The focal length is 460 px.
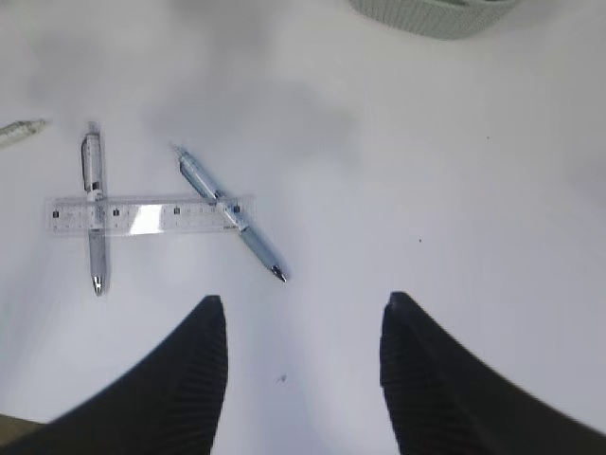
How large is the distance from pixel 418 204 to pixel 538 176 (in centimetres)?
10.2

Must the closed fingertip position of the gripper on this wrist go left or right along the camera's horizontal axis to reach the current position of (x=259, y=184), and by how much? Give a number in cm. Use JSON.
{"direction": "left", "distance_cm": 3.8}

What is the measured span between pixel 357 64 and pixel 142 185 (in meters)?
0.214

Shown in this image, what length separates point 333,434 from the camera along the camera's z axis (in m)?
0.379

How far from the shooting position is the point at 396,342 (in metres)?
0.103

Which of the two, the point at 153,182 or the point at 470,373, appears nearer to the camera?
the point at 470,373

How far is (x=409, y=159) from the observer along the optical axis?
1.308ft

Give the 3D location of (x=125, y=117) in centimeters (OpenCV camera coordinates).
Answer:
(-15.7, -8.1, 40.8)

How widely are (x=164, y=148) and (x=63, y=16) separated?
0.152 m

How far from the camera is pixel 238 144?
404 millimetres

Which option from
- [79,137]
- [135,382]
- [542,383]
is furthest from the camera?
[79,137]

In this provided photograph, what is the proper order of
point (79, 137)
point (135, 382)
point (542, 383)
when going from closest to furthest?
point (135, 382) < point (542, 383) < point (79, 137)

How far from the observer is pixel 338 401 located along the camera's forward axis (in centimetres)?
38.1

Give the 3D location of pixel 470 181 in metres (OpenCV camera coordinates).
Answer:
(0.140, -0.024, 0.396)

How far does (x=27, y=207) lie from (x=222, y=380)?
364mm

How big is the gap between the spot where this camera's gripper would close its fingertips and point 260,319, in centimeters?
27.8

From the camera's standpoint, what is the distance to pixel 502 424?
0.066m

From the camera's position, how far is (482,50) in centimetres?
40.6

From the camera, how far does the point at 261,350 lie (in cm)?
38.6

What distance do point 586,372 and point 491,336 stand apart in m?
0.080

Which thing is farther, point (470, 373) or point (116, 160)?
point (116, 160)

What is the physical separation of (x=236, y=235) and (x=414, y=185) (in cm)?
15.8

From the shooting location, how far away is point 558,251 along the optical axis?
0.388m

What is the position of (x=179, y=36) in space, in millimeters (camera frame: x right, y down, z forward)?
(-111, -153, 415)

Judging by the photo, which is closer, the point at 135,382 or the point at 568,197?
the point at 135,382

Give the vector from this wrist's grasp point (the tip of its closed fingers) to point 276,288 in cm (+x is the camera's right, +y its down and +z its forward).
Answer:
(-2.3, 4.1, 26.9)

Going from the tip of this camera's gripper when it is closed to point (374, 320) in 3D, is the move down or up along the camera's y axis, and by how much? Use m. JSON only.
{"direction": "down", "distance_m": 0.067}
